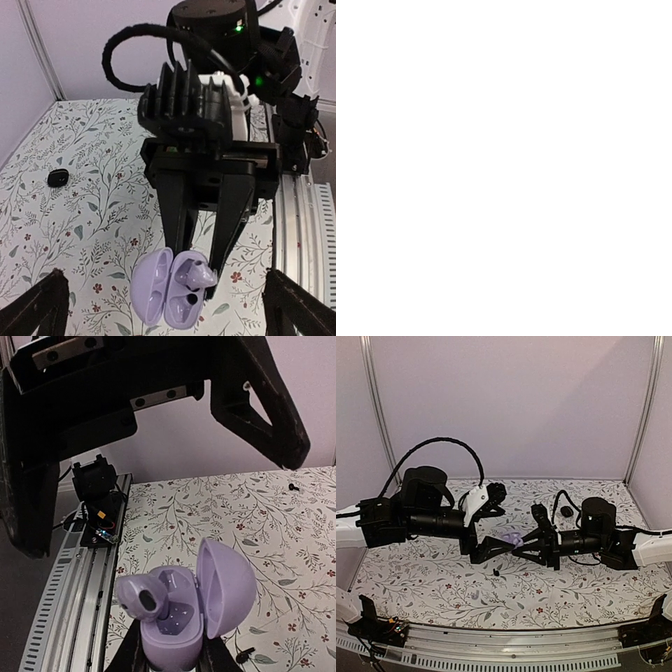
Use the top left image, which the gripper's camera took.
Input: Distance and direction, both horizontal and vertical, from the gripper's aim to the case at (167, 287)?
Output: right 0.0 inches, then down 1.1 inches
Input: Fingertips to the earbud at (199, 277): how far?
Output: roughly 1.3 inches
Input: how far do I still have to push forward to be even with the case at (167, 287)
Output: roughly 0.8 inches
